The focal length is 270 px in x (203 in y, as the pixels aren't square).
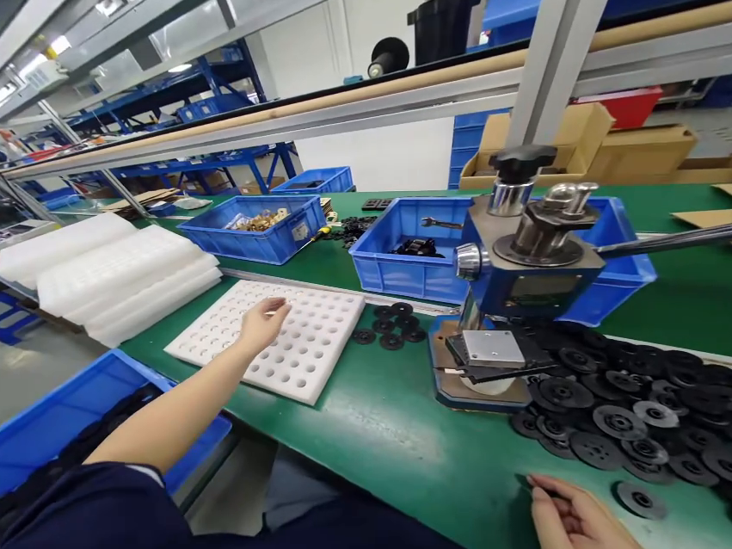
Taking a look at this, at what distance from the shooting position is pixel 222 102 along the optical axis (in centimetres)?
161.2

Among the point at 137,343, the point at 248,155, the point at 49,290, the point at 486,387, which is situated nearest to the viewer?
the point at 486,387

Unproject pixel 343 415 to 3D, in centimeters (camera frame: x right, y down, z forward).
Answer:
(-3.7, 28.8, 41.0)

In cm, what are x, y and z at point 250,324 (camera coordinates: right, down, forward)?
(-24.0, 13.7, 52.2)

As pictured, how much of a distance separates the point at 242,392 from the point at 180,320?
0.34 metres

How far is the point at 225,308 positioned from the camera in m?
0.58

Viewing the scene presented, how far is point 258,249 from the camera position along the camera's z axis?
29.02 inches

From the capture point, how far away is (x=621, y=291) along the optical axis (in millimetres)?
439

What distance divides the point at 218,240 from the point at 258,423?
65.6 centimetres

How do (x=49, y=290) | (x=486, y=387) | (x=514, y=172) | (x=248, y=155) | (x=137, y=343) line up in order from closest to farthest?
(x=514, y=172) < (x=486, y=387) < (x=49, y=290) < (x=137, y=343) < (x=248, y=155)

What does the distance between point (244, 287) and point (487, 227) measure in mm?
559

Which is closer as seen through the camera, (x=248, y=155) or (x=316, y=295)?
(x=316, y=295)

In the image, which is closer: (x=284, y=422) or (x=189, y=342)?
(x=284, y=422)

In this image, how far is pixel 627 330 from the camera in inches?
40.07

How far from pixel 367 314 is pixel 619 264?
0.40 m

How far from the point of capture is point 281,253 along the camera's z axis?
75.7cm

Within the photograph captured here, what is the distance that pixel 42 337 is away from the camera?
1130 millimetres

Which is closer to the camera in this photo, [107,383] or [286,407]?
[286,407]

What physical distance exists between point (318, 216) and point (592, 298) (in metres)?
0.70

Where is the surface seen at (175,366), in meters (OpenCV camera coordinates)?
(-0.393, 0.254, 0.495)

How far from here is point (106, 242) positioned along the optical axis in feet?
1.94

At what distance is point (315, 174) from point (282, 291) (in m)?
1.08

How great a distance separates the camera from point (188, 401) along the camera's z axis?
1.013ft
